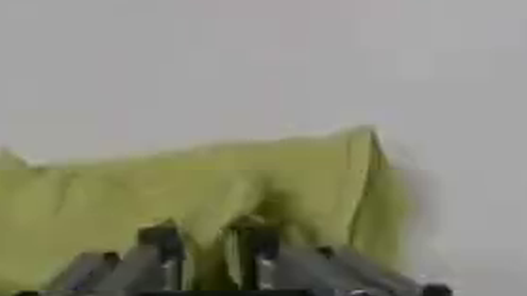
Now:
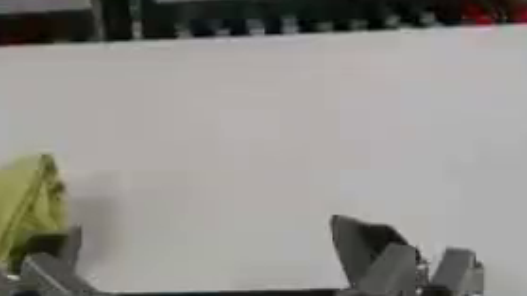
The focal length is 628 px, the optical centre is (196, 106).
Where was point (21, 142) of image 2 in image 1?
[25, 61]
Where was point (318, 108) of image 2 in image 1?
[373, 34]
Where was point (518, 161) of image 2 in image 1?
out of view
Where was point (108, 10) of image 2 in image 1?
out of view
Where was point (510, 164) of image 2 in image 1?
out of view
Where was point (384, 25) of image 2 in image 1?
out of view
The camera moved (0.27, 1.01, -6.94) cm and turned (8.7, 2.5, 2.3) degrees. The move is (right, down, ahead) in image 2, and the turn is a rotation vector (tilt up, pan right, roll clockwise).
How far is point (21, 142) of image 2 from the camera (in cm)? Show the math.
In image 1: (25, 61)
Lens distortion: small
Without the rotation = (25, 61) rotated by (-8.7, -2.5, -2.3) degrees = (-5, 164)
Disparity in x = -5 - 21 = -26 px
Pixels from centre = -5 - 196 = -201 px
Depth = (focal length * move right - pixels from centre * move ahead) / disparity = (628 * 0.27 - (-201) * (-6.94)) / (-26) = (169.56 - 1394.94) / (-26) = -1225.38 / (-26) = 47.1 cm
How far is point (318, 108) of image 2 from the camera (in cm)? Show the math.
In image 1: (373, 34)
Lens distortion: small
Without the rotation = (373, 34) rotated by (-8.7, -2.5, -2.3) degrees = (342, 124)
Disparity in x = 342 - 318 = 24 px
Pixels from centre = 342 - 196 = 146 px
Depth = (focal length * move right - pixels from centre * move ahead) / disparity = (628 * 0.27 - 146 * (-6.94)) / 24 = (169.56 - (-1013.24)) / 24 = 1182.8 / 24 = 49.3 cm
